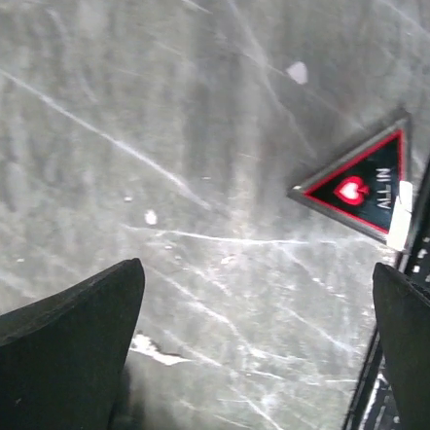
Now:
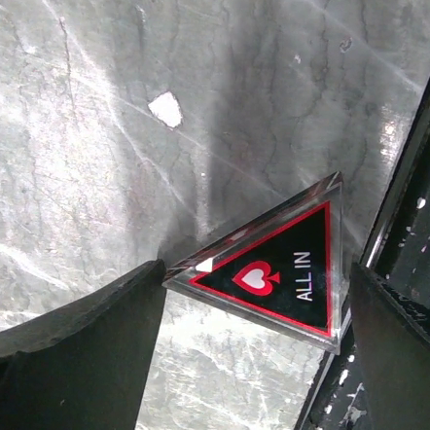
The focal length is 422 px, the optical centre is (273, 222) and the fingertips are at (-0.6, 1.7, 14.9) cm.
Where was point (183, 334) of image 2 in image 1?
[289, 248]
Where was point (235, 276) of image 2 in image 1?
[335, 189]
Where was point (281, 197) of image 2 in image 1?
[368, 132]
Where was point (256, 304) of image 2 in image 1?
[349, 211]
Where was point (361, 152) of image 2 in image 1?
[421, 99]
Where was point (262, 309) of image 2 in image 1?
[353, 217]
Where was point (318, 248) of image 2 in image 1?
[394, 166]
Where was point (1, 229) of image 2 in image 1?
[173, 161]
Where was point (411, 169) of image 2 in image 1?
out of view
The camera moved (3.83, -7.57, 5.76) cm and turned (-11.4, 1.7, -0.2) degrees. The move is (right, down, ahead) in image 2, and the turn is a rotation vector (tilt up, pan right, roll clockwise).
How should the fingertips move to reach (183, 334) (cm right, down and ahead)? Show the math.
Same point in image 1: (289, 248)
Lens distortion: small
Corrected for the turn = (289, 248) rotated by (11.4, -1.7, 0.2) degrees = (277, 164)
Disparity in y = 164 - 334 = -170 px
Pixels from centre = 164 - 222 = -58 px
Depth = (focal length * move down - pixels from centre * move ahead) / disparity = (422 * (-7.57) - (-58) * 5.76) / (-170) = (-3194.54 - (-334.08)) / (-170) = -2860.46 / (-170) = 16.8 cm
Right of the camera = (x - centre x) * depth / focal length = (183 - 273) * 16.8 / 422 = -3.6 cm
Down from the camera = (y - centre y) * depth / focal length = (334 - 222) * 16.8 / 422 = 4.5 cm
Offset = (right, down, depth) - fingertips = (-3.6, 4.5, 16.8) - (-0.6, 1.7, 14.9) = (-3.0, 2.8, 1.9) cm
Would closing now pinch that exact spot? no
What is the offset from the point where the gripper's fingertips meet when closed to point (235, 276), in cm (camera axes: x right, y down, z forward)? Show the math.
Same point in image 1: (335, 189)
Lens distortion: small
Corrected for the turn = (335, 189) rotated by (11.4, -1.7, 0.2) degrees = (325, 103)
Disparity in y = 103 - 276 = -173 px
Pixels from centre = 103 - 222 = -119 px
Depth = (focal length * move down - pixels from centre * move ahead) / disparity = (422 * (-7.57) - (-119) * 5.76) / (-173) = (-3194.54 - (-685.44)) / (-173) = -2509.1 / (-173) = 14.5 cm
Right of the camera = (x - centre x) * depth / focal length = (235 - 273) * 14.5 / 422 = -1.3 cm
Down from the camera = (y - centre y) * depth / focal length = (276 - 222) * 14.5 / 422 = 1.9 cm
Offset = (right, down, depth) - fingertips = (-1.3, 1.9, 14.5) - (-0.6, 1.7, 14.9) = (-0.7, 0.2, -0.4) cm
Would closing now pinch that exact spot? yes
